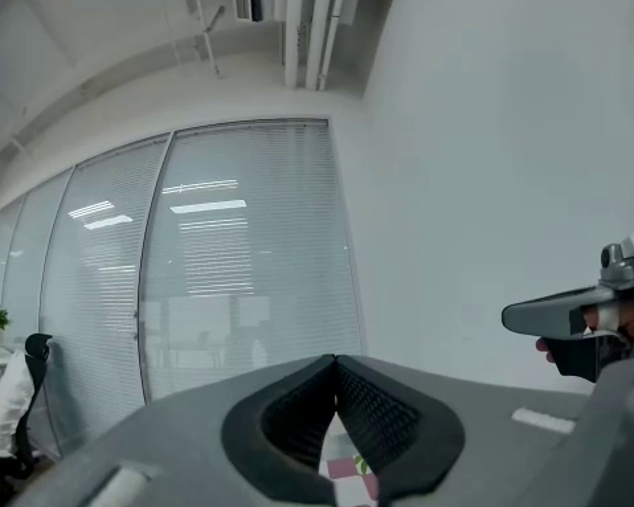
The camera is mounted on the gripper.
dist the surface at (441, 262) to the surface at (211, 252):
1.030 m.
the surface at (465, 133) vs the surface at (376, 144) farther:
The surface at (376, 144).
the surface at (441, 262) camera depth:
0.689 m.
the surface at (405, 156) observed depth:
0.892 m.
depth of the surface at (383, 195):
1.069 m.
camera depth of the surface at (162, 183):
1.041 m.
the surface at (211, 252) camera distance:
0.933 m.
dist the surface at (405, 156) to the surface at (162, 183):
1.389 m.
